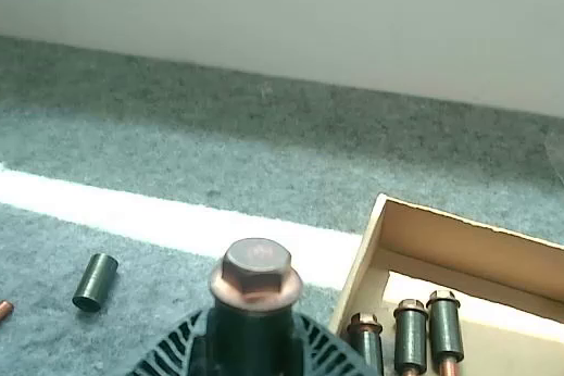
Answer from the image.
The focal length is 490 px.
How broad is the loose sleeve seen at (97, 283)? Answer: 0.018 m.
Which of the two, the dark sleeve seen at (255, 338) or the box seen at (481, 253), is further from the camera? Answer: The box.
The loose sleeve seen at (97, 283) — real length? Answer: 0.038 m.
